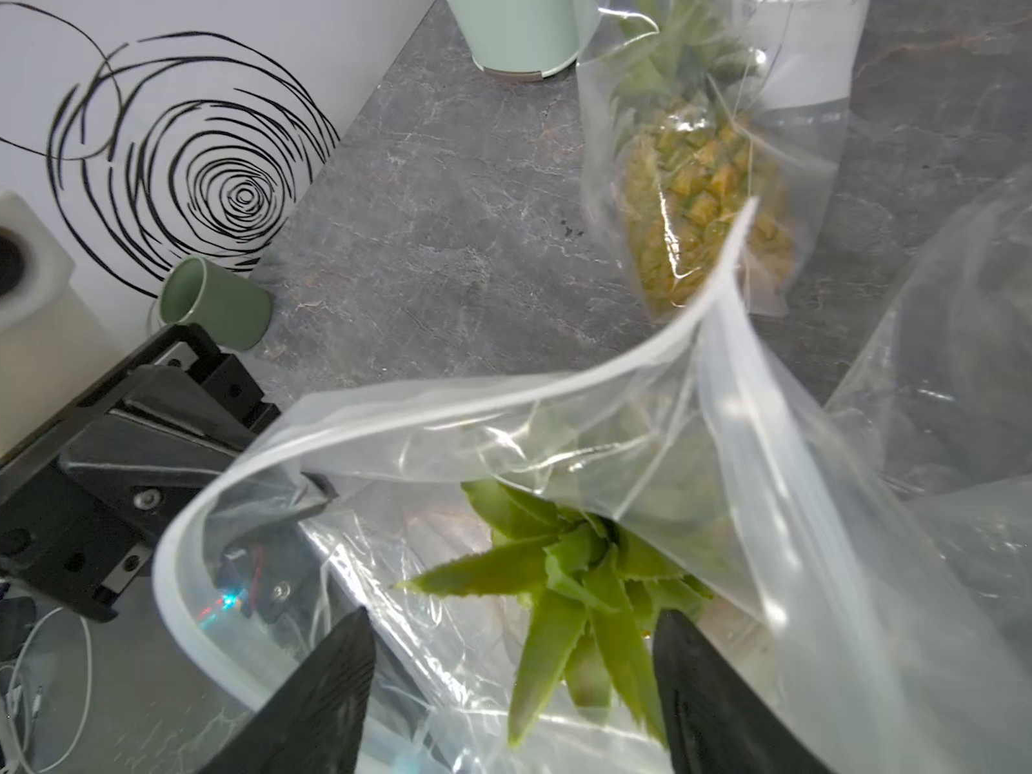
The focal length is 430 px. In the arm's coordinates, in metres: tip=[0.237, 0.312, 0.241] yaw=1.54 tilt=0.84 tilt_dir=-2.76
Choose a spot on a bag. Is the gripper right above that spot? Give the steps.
Bag: pixel (714, 84)
Where the gripper would land: (653, 559)
Error right in the picture ≈ 0.065 m
Error up in the picture ≈ 0.234 m
Picture right, in the arm's axes = (cos(yaw), sin(yaw)) = (cos(1.54), sin(1.54)) = (0.031, 1.000)
Picture up, in the arm's axes = (-sin(yaw), cos(yaw)) = (-1.000, 0.031)
Move = error right * picture right + error up * picture up = 0.065 * (0.031, 1.000) + 0.234 * (-1.000, 0.031) = (-0.232, 0.072) m
Target = tip + move = (0.237, 0.312) + (-0.232, 0.072) = (0.005, 0.384) m
Length of the move = sqrt((-0.232)^2 + 0.072^2) = 0.243 m
Lined up (within 0.02 m)? 0.243 >= 0.02, so no
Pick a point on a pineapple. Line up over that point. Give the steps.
Pineapple: pixel (696, 165)
Where the gripper would land: (653, 559)
Error right in the picture ≈ 0.052 m
Error up in the picture ≈ 0.196 m
Picture right, in the arm's axes = (cos(yaw), sin(yaw)) = (cos(1.54), sin(1.54)) = (0.031, 1.000)
Picture up, in the arm's axes = (-sin(yaw), cos(yaw)) = (-1.000, 0.031)
Move = error right * picture right + error up * picture up = 0.052 * (0.031, 1.000) + 0.196 * (-1.000, 0.031) = (-0.194, 0.058) m
Target = tip + move = (0.237, 0.312) + (-0.194, 0.058) = (0.043, 0.370) m
Length of the move = sqrt((-0.194)^2 + 0.058^2) = 0.202 m
Already lined up (within 0.02 m)? 0.202 >= 0.02, so no
